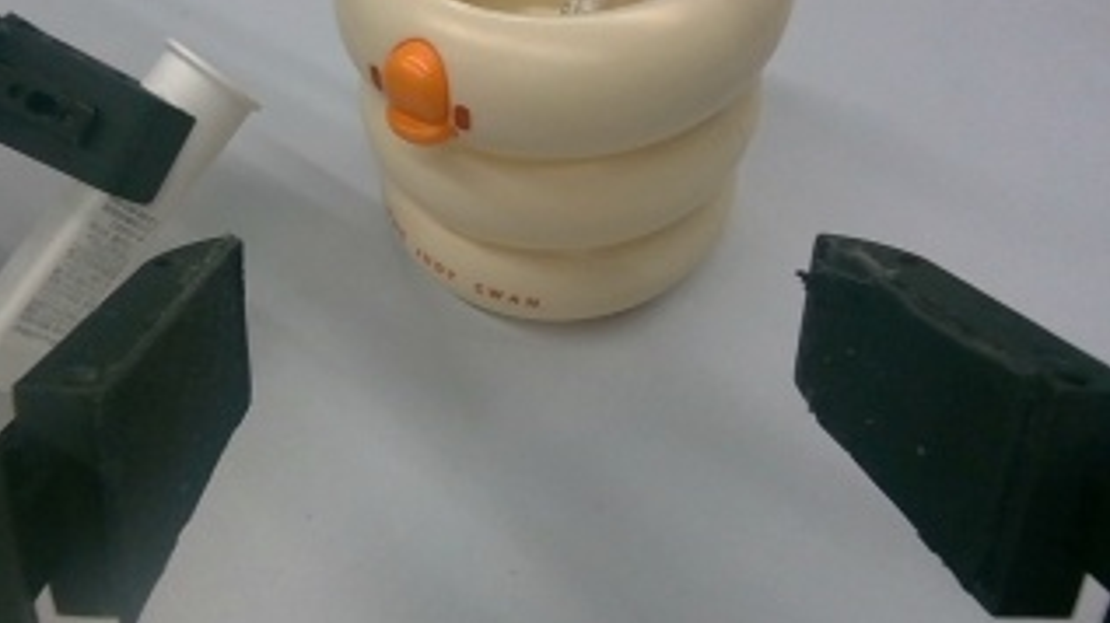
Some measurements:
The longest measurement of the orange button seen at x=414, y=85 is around 2.0 cm.
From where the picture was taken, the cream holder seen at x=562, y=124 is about 14.6 cm away.
